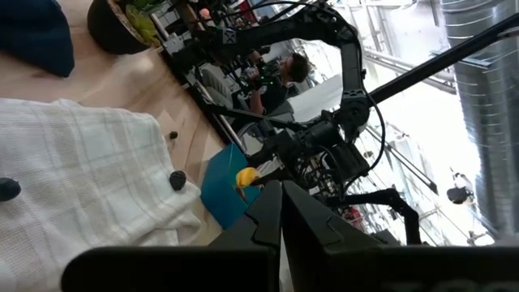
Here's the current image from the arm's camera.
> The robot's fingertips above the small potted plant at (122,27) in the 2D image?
no
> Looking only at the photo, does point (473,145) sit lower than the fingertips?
no
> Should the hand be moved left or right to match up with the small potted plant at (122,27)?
left
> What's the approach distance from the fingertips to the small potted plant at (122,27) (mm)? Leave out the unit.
348
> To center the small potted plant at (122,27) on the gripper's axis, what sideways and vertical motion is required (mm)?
left 228 / up 95
